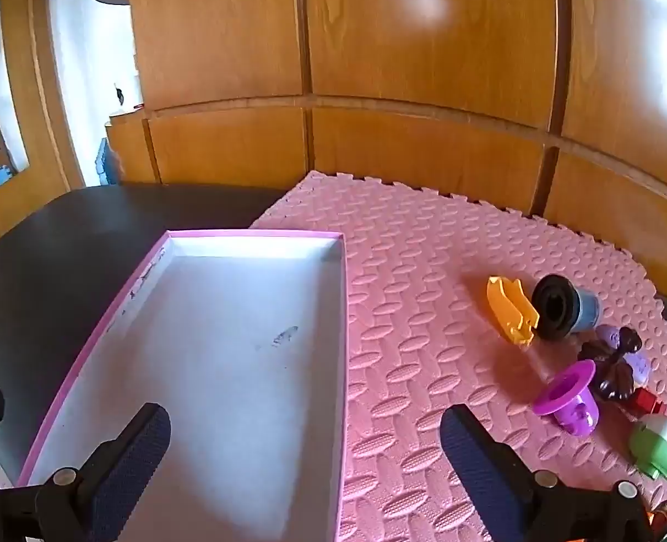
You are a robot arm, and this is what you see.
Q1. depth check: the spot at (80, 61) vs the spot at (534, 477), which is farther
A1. the spot at (80, 61)

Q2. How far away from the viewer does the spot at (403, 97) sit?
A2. about 0.450 m

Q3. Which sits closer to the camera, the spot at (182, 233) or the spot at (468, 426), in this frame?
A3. the spot at (468, 426)

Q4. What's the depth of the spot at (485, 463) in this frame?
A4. about 0.073 m

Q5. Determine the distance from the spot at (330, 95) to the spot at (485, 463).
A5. about 0.529 m

